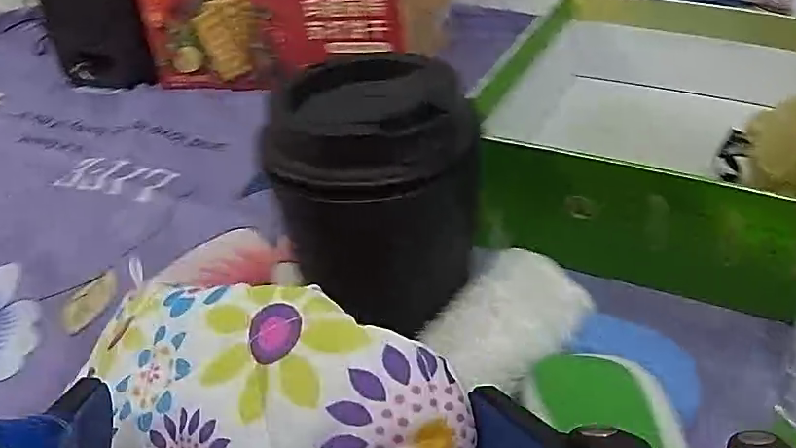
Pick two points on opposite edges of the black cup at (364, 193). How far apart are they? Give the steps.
Real span ≈ 7.3 cm
Edge pixels: (274, 192), (477, 196)
Span in pixels = √((477 - 274)² + (196 - 192)²) = 203 px
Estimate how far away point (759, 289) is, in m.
0.275
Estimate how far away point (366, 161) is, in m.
0.238
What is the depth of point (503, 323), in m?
0.259
